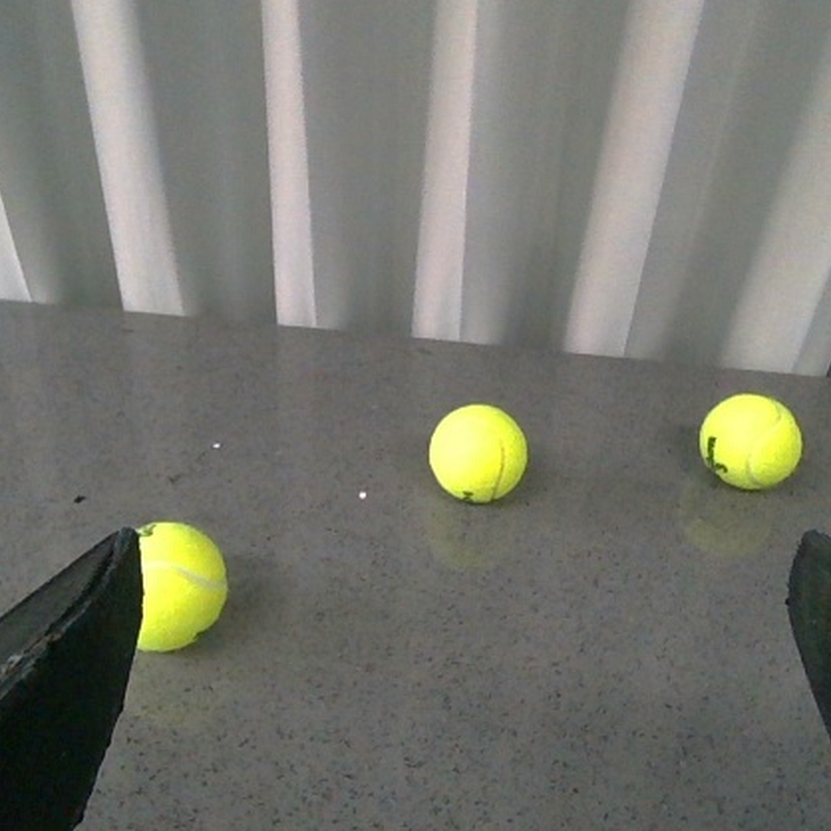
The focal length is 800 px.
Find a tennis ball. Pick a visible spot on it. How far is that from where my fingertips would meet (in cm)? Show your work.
Where the fingertips would meet: at (456, 564), depth ~ 10.2 cm
Tennis ball: at (752, 440), depth ~ 55.2 cm
Forward = object depth - fingertip depth = 55.2 - 10.2 = 45.0 cm
Right of the fingertips ~ 24.7 cm
Down from the fingertips ~ 0.9 cm
Total distance = sqrt(forward**2 + right**2 + down**2) = sqrt(45.0**2 + 24.7**2 + 0.9**2) = 51.3 cm
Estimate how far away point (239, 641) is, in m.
0.436
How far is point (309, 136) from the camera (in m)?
0.666
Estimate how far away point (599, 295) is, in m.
0.720
